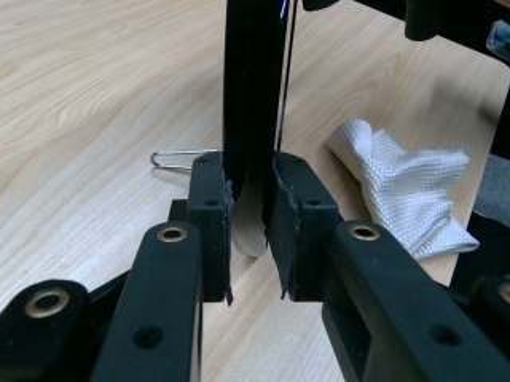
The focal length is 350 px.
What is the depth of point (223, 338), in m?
0.172
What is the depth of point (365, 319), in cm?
6.1
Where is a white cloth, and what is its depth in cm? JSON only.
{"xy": [405, 179], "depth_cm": 22.2}
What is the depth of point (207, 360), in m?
0.164
